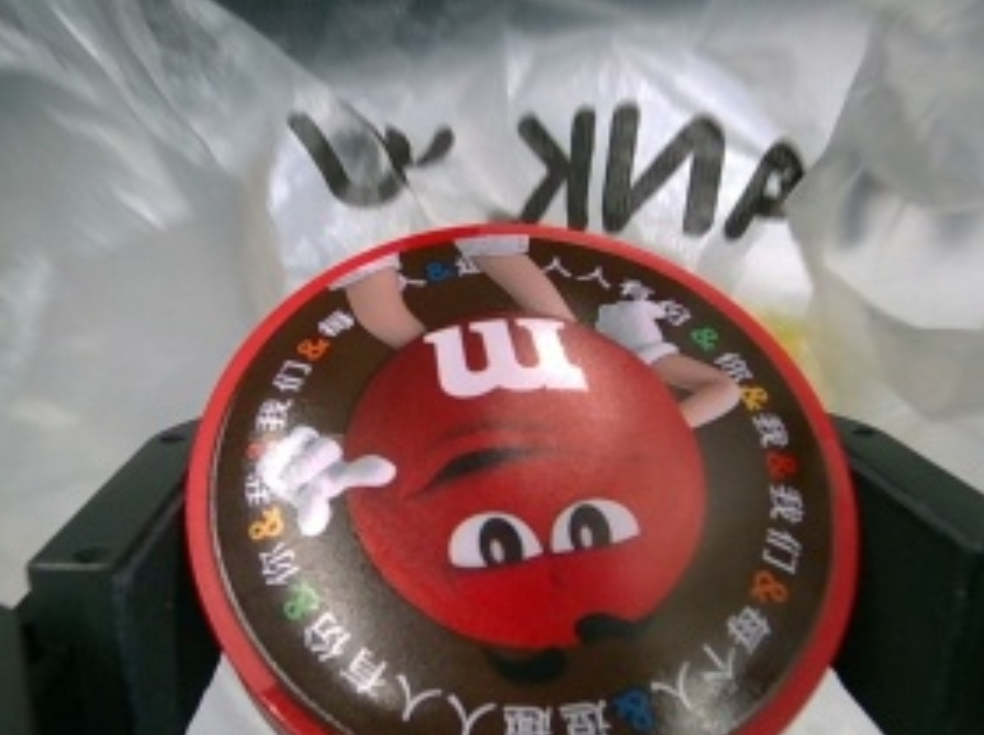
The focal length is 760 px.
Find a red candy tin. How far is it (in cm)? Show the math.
Pixel: (520, 509)
Edge pixels: (190, 521), (852, 521)
Size in pixels = 852 - 190 = 662 px
Real size ≈ 5.5 cm
Distance = focal length * real size / size in pixels = 760 * 5.5 / 662 = 6.3 cm
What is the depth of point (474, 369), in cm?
6.7
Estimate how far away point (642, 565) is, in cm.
5.9
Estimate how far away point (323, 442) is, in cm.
6.5
